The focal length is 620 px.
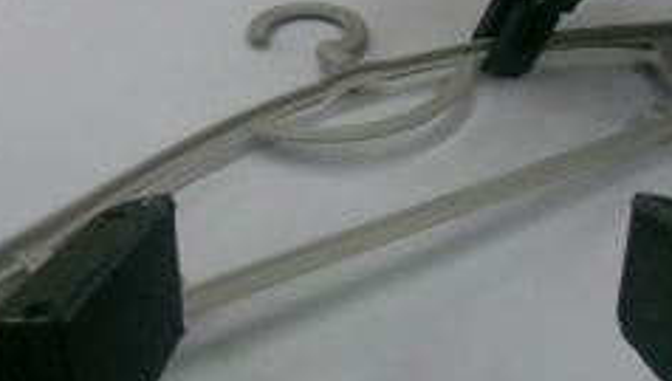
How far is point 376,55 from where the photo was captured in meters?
0.332

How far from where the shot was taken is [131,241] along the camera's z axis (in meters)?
0.083

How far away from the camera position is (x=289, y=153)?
0.914 feet

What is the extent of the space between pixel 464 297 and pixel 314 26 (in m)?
0.195

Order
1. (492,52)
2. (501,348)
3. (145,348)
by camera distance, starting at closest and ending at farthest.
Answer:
(145,348) → (501,348) → (492,52)

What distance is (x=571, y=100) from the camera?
12.01 inches

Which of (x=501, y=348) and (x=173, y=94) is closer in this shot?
(x=501, y=348)

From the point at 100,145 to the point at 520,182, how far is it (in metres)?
0.189

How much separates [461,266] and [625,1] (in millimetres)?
240

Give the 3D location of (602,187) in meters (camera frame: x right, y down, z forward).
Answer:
(0.116, -0.001, 0.263)

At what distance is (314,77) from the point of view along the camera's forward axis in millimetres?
320

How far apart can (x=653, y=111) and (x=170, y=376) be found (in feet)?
0.831

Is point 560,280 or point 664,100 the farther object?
point 664,100

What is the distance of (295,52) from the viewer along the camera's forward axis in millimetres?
335

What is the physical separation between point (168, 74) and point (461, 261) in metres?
0.182

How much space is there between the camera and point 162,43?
34.2cm

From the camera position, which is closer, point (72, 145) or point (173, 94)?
point (72, 145)

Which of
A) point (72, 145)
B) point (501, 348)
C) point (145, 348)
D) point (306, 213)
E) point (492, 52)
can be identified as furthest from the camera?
point (492, 52)

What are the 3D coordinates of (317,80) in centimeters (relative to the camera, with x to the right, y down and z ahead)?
(-0.9, -5.3, 29.7)

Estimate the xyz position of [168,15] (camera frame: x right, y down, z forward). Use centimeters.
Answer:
(-9.9, -10.3, 36.2)

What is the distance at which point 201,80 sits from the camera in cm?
31.7

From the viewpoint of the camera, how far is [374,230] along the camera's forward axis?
246 mm

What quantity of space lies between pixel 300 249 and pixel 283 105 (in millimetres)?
84
